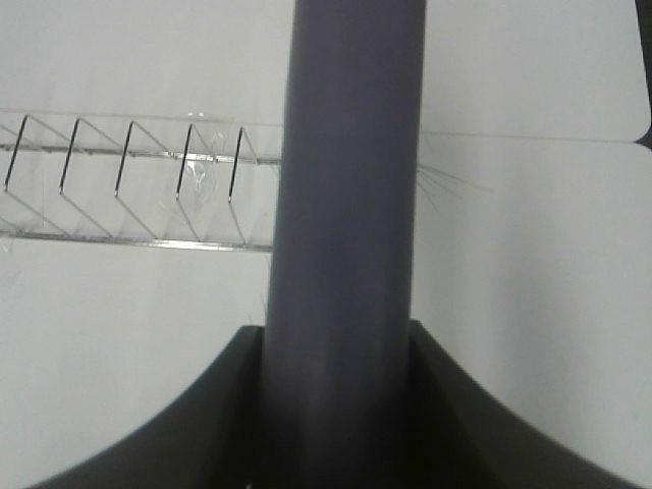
The real-world distance between the point at (646,408) and the round grey handle at pixel (346,153) is approximately 43.3 cm.
The real-world distance between the point at (18,321) and the point at (126,216) is approximately 11.5 cm.
The real-world distance between the point at (400,348) and the point at (440,82) is approximately 42.3 cm.
The real-world distance between the point at (647,107) and the point at (211,420) is approximately 53.0 cm.
The round grey handle at pixel (346,153) lies at roughly 9.0 cm from the camera.
The distance between the lens and the point at (18,321) is 40.9 cm.
The point at (126,216) lies at roughly 43.6 cm from the camera.
Comparing the point at (647,107) with the point at (400,348), the object at greater depth is the point at (647,107).
